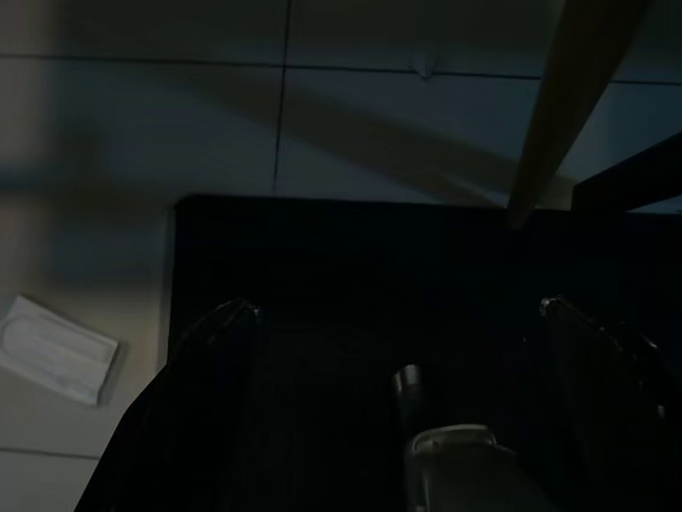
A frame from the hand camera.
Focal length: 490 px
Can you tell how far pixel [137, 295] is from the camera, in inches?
About 25.6in.
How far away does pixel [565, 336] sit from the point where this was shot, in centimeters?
Close to 9.9cm.
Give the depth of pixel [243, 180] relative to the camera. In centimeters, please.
It's 66.2cm away.
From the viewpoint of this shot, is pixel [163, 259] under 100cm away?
Yes.
